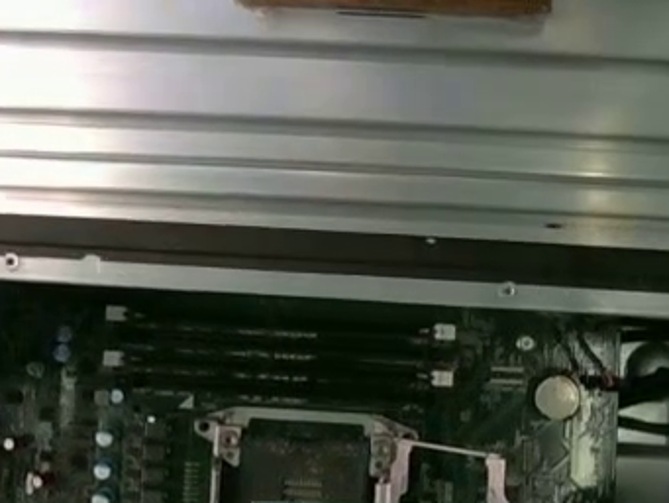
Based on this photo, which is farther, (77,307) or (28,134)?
(28,134)

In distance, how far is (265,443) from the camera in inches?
13.84

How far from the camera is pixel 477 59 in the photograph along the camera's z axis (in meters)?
0.399

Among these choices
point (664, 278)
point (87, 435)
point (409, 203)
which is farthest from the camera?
point (409, 203)

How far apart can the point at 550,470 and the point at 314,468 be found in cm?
10.8

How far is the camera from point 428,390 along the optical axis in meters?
0.353

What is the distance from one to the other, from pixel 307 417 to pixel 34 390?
12.8 centimetres

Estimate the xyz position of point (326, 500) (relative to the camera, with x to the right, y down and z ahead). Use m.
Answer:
(-0.004, 0.113, 0.349)

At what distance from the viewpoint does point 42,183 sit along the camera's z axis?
1.283 feet

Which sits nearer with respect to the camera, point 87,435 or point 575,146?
point 87,435

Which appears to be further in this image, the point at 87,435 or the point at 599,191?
the point at 599,191

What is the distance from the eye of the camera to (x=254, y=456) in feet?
1.151

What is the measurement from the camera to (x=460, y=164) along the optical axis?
392 mm

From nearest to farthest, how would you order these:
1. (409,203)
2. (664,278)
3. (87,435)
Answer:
(664,278) → (87,435) → (409,203)

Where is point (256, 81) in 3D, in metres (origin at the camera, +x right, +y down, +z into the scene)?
(-0.040, -0.085, 0.398)

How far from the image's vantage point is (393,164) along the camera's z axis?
0.393m

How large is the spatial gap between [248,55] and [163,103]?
4.9cm

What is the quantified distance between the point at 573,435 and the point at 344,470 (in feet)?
0.349

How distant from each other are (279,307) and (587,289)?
0.576 feet

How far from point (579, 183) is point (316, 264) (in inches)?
8.68

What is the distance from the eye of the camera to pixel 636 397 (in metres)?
0.367

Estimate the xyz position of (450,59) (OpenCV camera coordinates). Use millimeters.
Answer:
(58, -95, 399)

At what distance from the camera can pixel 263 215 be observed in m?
0.389
